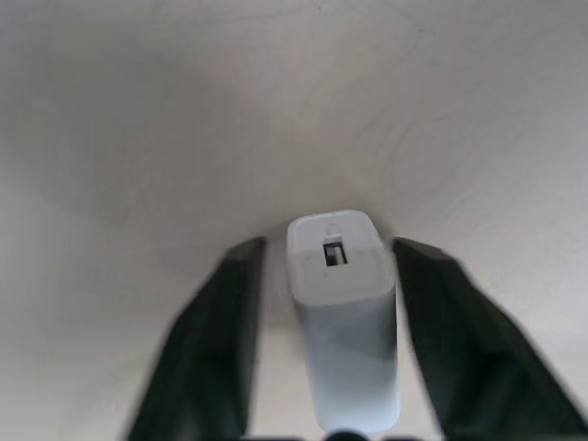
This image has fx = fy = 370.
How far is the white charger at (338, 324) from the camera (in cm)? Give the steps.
Actual size: about 2.1 cm
Opposite edges: (304, 329), (395, 316)
Apparent size = sqrt((395 - 304)^2 + (329 - 316)^2) = 92 px
Distance = focal length * actual size / apparent size = 370 * 2.1 / 92 = 8.4 cm
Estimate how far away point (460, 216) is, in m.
0.110
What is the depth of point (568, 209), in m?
0.112
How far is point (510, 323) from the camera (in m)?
0.070
